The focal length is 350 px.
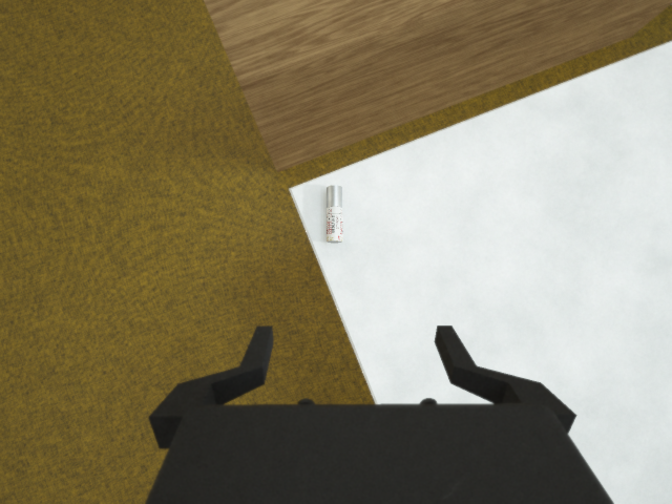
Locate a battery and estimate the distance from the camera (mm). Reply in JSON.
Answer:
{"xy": [334, 213], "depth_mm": 304}

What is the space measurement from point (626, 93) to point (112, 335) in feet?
4.044

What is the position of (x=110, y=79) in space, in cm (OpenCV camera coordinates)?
(-71.6, -54.9, 109.9)

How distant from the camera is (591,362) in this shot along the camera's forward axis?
1.022 ft

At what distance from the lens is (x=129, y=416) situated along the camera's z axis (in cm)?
100.2

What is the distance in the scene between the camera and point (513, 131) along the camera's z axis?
1.085 ft

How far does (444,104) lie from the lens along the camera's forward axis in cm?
108.8

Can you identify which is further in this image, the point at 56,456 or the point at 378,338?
the point at 56,456

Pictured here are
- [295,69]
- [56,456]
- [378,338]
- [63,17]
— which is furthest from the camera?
[63,17]

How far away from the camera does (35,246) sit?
1042mm

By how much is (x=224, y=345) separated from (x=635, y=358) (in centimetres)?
95.4

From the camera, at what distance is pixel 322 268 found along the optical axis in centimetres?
31.3

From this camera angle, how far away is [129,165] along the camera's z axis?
1074 millimetres

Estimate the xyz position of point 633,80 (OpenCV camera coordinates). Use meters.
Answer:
(0.292, -0.168, 0.340)

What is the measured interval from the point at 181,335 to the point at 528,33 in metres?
1.234

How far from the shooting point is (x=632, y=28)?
3.603 ft

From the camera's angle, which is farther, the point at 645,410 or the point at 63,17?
the point at 63,17

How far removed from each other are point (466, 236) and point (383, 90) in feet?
2.121
